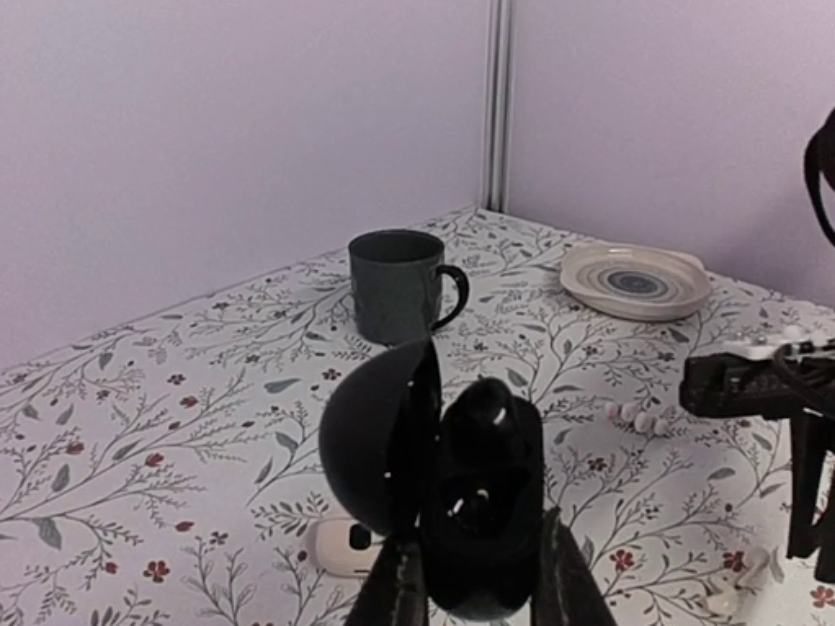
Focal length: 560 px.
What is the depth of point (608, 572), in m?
0.28
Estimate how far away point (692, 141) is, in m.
0.74
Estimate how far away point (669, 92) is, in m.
0.74
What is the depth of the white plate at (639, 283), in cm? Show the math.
Real span ≈ 17.8 cm
Opposite edges: (563, 272), (710, 294)
Apparent span = sqrt((710 - 563)^2 + (294 - 272)^2) = 149 px
Distance = focal length * real span / apparent span = 560 * 17.8 / 149 = 66.9 cm
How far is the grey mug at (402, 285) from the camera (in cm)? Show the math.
Real span ≈ 10.4 cm
Opposite edges: (353, 291), (466, 279)
Apparent span = sqrt((466 - 353)^2 + (291 - 279)^2) = 114 px
Distance = focal length * real span / apparent span = 560 * 10.4 / 114 = 51.1 cm
